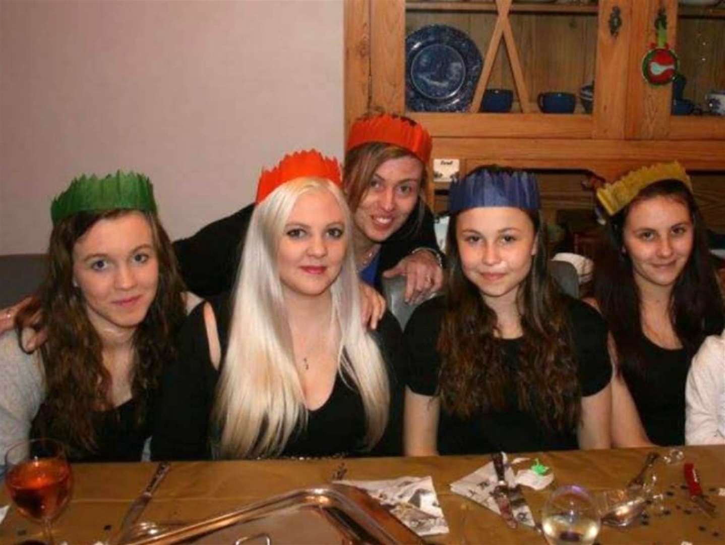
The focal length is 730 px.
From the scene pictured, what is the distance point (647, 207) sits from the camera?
5.60 feet

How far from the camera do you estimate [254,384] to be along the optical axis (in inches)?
56.7

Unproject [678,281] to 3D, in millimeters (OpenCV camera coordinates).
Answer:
(765, 21, 1771)

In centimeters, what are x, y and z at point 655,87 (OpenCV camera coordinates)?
(95, -60, 237)

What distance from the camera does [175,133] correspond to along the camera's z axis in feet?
8.47

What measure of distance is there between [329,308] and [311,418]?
0.24 metres

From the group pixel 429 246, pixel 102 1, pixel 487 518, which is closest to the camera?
pixel 487 518

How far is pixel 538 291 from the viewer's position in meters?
1.60

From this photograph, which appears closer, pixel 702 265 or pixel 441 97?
pixel 702 265

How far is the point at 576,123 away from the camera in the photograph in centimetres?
241

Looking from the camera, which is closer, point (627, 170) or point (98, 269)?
point (98, 269)

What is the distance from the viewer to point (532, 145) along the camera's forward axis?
94.9 inches

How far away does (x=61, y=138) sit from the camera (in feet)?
8.55

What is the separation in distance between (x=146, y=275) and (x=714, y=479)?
108 centimetres

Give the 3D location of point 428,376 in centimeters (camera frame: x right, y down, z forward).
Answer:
(14, 22, 156)

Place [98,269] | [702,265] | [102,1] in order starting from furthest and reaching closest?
[102,1] > [702,265] > [98,269]

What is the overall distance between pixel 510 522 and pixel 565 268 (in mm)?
902

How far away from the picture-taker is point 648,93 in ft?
7.80

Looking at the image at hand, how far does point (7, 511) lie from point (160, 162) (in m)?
1.71

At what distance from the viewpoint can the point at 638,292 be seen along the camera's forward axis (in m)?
1.77

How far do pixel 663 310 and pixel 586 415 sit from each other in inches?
15.7

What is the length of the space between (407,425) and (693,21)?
5.76ft
